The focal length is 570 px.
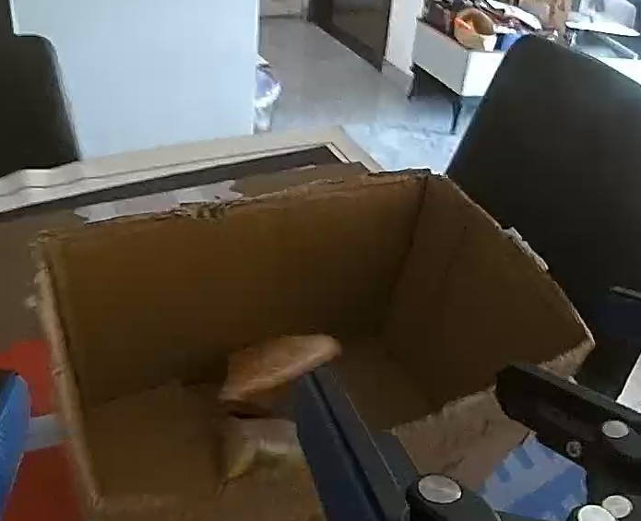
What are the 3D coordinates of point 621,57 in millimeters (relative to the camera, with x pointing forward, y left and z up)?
(2678, -1732, 1041)

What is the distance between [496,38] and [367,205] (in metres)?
2.148

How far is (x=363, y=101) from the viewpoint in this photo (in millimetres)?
2569

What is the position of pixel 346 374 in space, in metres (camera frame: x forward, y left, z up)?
(0.395, -0.020, -0.079)

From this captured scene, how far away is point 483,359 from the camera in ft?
1.079

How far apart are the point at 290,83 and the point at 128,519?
8.680 feet

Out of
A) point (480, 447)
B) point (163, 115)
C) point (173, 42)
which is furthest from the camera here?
point (163, 115)

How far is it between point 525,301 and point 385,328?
143mm

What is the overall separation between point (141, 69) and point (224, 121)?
287 millimetres

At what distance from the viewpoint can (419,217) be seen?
35.5 cm

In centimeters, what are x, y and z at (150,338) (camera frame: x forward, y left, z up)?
(31.7, 9.7, -4.6)

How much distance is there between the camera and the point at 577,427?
0.137 metres

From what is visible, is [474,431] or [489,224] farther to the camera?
[489,224]

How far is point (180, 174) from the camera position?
0.575m

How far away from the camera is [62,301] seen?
0.269 metres

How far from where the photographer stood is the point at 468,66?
2.176 m

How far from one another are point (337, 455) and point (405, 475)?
0.54 inches

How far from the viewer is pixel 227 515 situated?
18.3 cm

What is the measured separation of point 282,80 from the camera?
2647mm

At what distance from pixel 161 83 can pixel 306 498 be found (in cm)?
130.9

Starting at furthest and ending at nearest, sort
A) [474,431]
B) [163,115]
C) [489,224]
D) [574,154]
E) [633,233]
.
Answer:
1. [163,115]
2. [574,154]
3. [633,233]
4. [489,224]
5. [474,431]

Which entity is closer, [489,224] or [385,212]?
[489,224]

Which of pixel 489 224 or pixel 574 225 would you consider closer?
pixel 489 224
